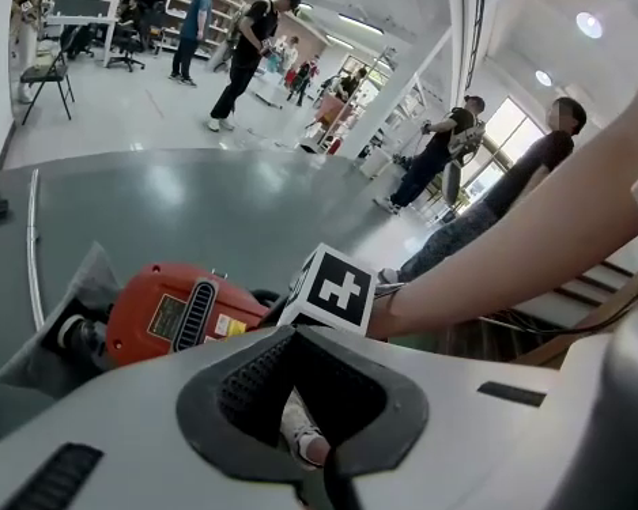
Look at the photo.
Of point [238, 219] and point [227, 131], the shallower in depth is point [238, 219].
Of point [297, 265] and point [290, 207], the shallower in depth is point [297, 265].
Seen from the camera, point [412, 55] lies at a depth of 6.1 feet.
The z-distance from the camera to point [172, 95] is 6.0 feet.
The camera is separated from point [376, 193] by 8.6 feet.
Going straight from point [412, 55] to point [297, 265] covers 10.0 feet.
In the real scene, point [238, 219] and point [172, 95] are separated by 8.5 feet, point to point.
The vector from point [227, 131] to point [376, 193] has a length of 6.7 feet.
